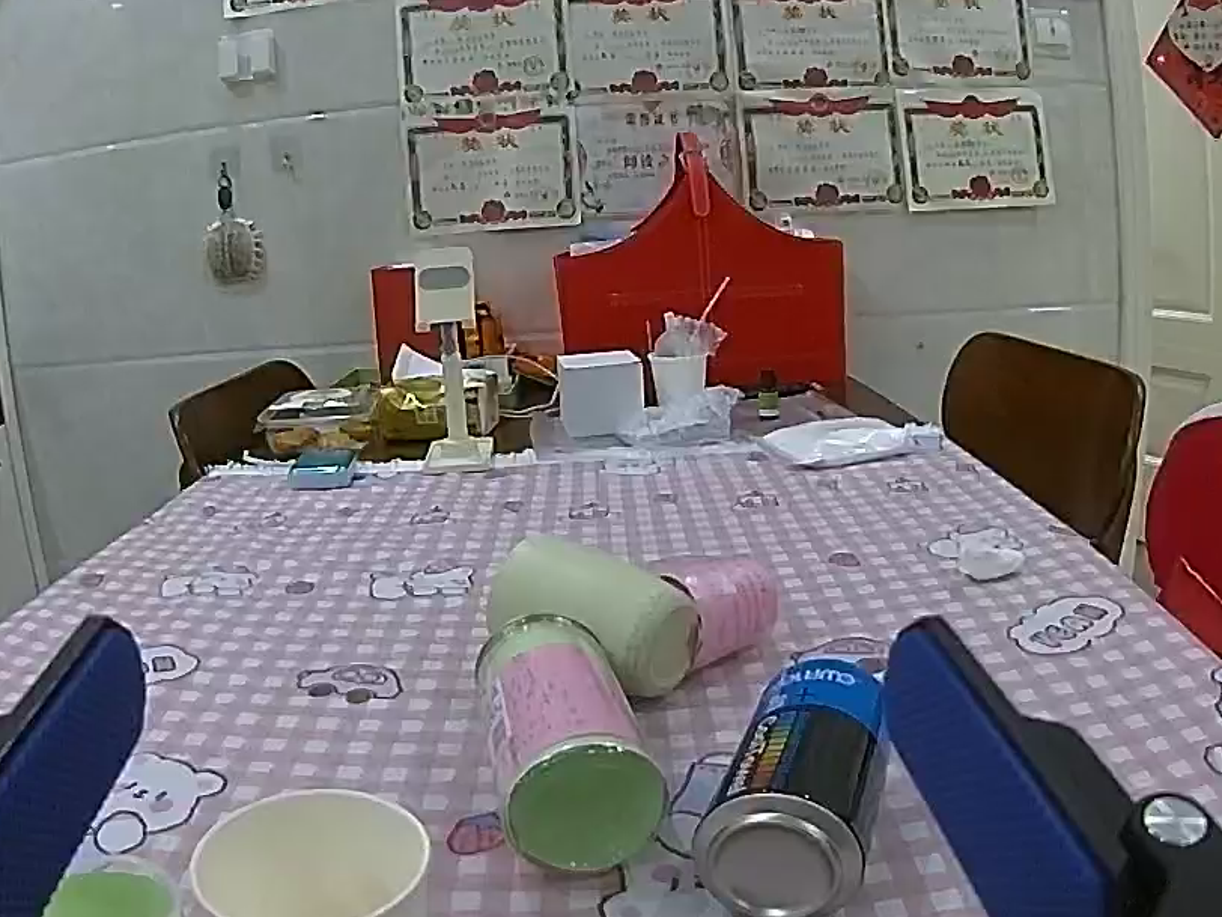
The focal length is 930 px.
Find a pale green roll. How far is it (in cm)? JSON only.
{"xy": [637, 613], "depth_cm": 46.4}
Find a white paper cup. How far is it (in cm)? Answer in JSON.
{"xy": [310, 884], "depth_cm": 27.1}
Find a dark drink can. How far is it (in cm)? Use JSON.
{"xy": [780, 843], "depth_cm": 28.3}
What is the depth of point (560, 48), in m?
1.427
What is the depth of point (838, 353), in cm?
126.2
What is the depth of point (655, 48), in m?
1.412
